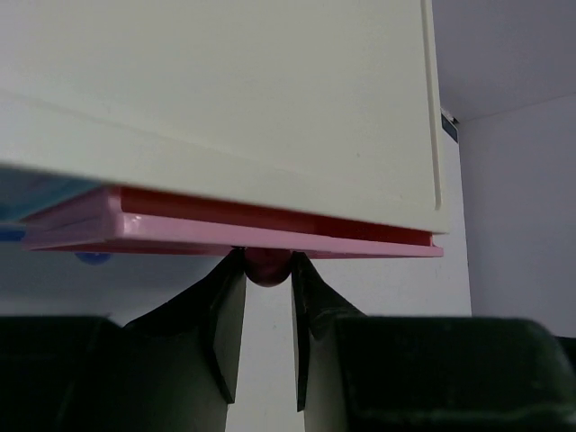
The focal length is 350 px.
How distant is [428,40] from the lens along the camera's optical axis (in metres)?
0.171

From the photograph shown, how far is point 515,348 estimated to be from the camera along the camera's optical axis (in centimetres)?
3.2

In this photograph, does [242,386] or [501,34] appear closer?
[242,386]

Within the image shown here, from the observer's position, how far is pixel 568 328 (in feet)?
2.108

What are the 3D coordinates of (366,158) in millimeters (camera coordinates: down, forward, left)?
(-20, 115, -28)

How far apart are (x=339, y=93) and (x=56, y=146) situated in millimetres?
83

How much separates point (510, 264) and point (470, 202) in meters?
0.155

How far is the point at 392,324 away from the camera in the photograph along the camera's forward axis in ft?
0.110

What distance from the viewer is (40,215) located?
0.078 m

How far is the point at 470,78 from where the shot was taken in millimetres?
656

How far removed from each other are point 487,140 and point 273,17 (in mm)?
853

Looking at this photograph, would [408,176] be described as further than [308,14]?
Yes

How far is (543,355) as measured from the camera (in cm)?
3.1

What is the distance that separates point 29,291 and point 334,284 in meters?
0.267

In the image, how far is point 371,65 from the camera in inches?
4.95

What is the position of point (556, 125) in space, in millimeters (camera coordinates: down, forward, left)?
(-190, 709, -559)

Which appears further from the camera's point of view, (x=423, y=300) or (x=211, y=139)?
(x=423, y=300)

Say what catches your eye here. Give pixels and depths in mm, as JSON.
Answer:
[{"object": "round pink knob", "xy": [265, 271], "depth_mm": 127}]
